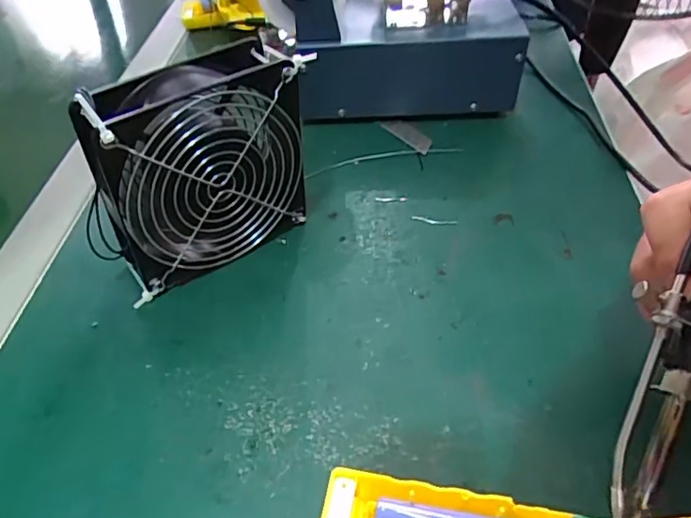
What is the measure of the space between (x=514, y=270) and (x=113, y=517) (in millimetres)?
267

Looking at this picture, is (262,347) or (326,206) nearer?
(262,347)

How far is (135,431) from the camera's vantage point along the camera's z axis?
28.6 cm

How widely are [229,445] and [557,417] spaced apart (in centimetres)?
16.4

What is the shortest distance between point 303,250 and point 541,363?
0.531ft

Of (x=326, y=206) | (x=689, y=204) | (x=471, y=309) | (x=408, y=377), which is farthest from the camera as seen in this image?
(x=326, y=206)

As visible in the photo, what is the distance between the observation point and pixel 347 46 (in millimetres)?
436

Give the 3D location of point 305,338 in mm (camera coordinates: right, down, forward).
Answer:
(-24, 47, 331)

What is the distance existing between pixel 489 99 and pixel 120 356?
1.128ft

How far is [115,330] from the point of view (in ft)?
1.095

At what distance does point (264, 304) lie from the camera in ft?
1.149

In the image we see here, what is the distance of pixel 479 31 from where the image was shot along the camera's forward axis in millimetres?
441

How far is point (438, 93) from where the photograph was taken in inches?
18.28

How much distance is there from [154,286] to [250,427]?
0.114 m

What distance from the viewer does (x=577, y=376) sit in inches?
12.10

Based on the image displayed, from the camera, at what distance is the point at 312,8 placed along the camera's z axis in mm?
420

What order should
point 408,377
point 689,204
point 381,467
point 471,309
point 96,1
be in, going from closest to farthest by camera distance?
point 689,204, point 381,467, point 408,377, point 471,309, point 96,1

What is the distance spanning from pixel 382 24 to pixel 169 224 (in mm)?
247

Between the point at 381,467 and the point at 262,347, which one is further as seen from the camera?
the point at 262,347

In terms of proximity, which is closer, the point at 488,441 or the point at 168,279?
the point at 488,441

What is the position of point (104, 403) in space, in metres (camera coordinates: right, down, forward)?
(-0.130, 0.078, 0.298)

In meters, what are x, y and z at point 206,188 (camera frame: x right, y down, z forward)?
(-0.081, -0.041, 0.324)

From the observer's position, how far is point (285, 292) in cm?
35.9
